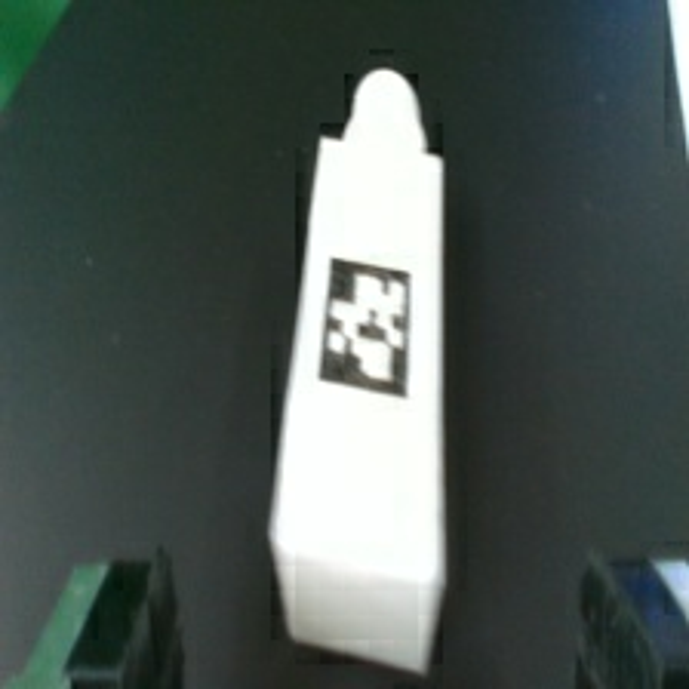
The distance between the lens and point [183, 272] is 153 millimeters.
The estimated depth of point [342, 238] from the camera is 117 millimeters.
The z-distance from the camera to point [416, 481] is 94 millimeters.
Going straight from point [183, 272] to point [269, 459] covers 49 millimeters.
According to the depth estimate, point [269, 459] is 130 millimeters from the camera.
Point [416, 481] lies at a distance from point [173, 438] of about 72 millimeters.
